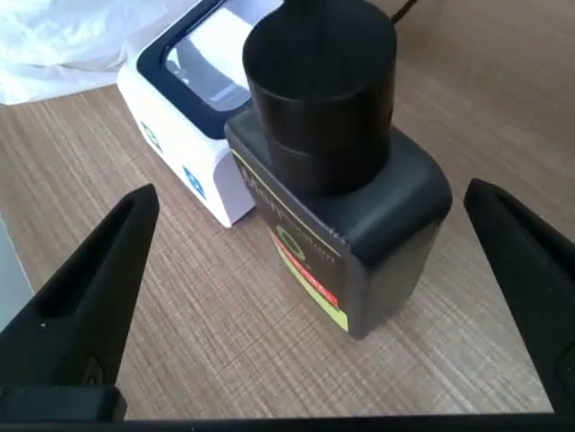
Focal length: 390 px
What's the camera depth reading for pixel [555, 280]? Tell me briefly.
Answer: Estimated at 3.2 inches.
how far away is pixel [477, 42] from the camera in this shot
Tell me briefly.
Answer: Roughly 9.7 inches from the viewpoint.
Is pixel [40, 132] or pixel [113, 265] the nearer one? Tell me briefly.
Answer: Pixel [113, 265] is nearer.
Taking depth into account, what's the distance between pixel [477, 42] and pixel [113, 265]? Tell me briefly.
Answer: Somewhere around 9.9 inches.
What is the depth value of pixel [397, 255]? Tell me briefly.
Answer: I'd estimate 3.8 inches.
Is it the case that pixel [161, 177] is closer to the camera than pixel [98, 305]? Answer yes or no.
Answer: No
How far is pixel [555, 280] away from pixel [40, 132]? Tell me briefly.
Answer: approx 12.0 inches
